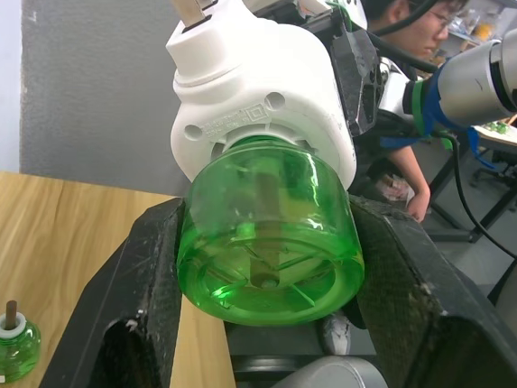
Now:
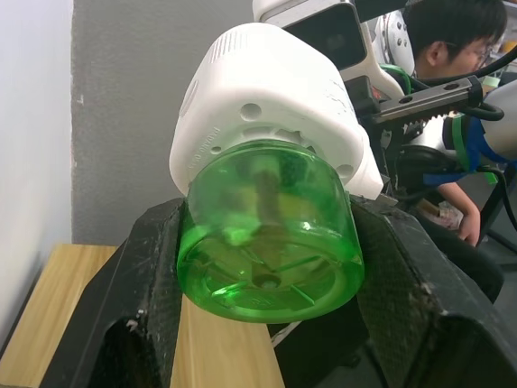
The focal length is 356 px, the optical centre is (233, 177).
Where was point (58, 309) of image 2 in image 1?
out of view
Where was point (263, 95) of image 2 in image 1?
moved
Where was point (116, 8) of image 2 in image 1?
out of view
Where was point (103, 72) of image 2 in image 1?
out of view
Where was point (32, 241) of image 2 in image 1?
out of view
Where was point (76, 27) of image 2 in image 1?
out of view
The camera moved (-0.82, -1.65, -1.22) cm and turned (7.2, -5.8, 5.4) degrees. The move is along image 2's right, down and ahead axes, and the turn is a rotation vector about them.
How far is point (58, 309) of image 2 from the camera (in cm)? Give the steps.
Same point in image 1: out of view, so can't triangulate
Depth ≈ 41.9 cm
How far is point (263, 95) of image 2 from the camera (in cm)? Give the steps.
Same point in image 1: it moved, so can't triangulate
Depth ≈ 9.0 cm
